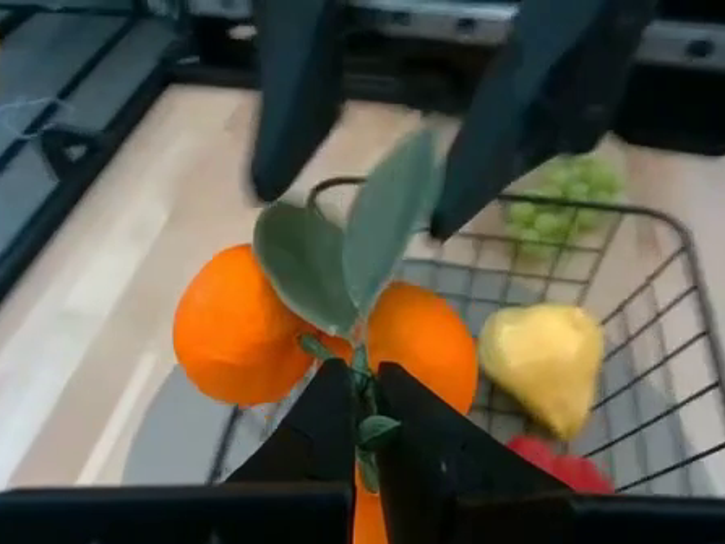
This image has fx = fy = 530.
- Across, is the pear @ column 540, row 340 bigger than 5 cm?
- yes
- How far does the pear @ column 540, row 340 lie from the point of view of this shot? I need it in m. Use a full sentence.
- The estimated depth of the pear @ column 540, row 340 from the camera is 0.336 m.
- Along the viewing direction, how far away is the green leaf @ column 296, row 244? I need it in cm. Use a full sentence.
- Along the camera's viewing axis, the green leaf @ column 296, row 244 is 15.2 cm out.
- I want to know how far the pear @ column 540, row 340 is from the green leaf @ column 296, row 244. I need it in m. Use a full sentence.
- A string stretched from the pear @ column 540, row 340 to the green leaf @ column 296, row 244 would measure 0.241 m.
